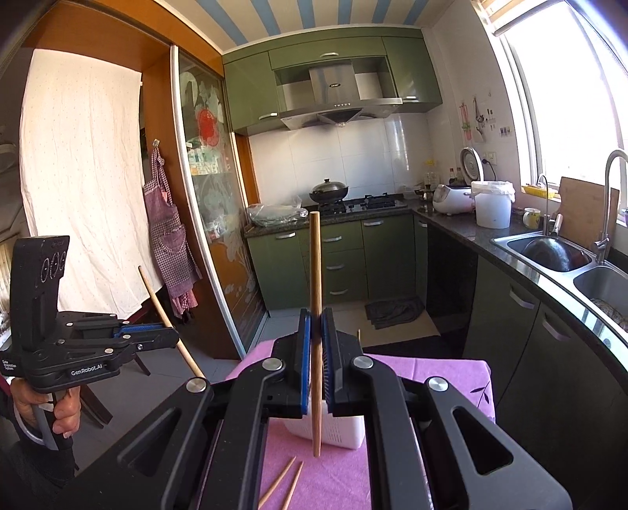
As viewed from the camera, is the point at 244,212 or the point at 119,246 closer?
the point at 119,246

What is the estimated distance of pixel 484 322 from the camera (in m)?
0.791

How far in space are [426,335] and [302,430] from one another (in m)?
1.411

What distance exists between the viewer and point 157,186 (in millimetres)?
1129

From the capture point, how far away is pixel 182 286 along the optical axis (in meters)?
1.272

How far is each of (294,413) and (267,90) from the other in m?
2.049

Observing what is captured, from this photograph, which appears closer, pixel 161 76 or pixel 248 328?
pixel 161 76

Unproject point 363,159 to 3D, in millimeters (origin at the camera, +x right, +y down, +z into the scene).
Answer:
(472, -914, 2048)

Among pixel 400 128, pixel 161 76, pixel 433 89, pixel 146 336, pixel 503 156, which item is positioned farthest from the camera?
pixel 400 128

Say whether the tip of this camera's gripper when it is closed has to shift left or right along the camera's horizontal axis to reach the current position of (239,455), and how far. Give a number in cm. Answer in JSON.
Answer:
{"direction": "left", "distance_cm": 1.8}

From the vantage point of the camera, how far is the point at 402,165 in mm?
2032

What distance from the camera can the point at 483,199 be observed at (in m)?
0.921

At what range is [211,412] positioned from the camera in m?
0.062

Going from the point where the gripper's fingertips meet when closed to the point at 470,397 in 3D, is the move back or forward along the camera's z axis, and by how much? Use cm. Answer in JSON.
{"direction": "forward", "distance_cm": 19.9}

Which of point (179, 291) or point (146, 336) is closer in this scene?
point (146, 336)

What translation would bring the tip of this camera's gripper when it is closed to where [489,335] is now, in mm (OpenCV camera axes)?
(713, 270, 612)

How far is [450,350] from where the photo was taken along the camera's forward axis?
1200mm

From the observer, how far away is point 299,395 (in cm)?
6.8

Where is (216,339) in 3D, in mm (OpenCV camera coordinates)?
(-653, 555, 1512)

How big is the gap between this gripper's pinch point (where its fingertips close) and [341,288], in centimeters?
180.2

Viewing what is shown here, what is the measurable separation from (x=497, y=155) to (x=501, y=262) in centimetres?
98.6

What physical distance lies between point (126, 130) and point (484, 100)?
219.8 cm

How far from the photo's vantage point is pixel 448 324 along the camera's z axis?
1215 mm

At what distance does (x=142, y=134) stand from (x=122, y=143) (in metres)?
0.279

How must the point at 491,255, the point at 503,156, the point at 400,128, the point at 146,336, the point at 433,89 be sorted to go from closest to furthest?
the point at 146,336, the point at 491,255, the point at 503,156, the point at 433,89, the point at 400,128

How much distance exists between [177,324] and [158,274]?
1191mm

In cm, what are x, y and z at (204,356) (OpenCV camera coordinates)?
(-83.6, 75.9, 164.5)
